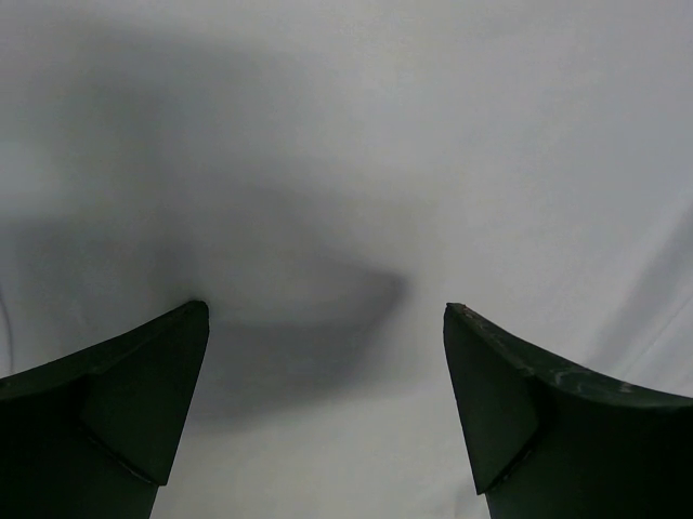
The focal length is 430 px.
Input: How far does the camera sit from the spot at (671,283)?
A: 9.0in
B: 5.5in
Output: A
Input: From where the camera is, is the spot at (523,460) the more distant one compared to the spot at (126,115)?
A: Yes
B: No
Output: B
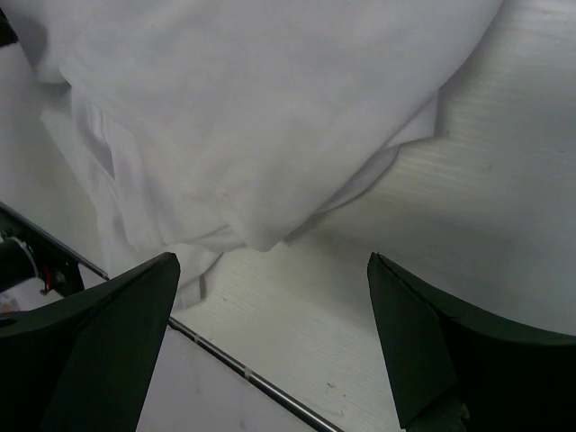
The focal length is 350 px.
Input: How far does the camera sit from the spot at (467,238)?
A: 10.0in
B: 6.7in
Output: B
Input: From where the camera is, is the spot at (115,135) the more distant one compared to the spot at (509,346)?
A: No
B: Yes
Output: B
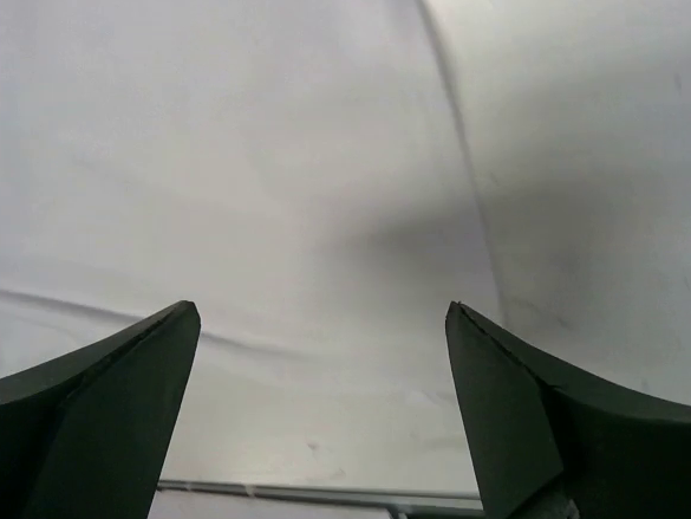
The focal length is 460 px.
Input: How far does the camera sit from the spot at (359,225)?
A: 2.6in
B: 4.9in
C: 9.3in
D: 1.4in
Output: C
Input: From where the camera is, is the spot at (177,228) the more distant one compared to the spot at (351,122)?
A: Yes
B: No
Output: A
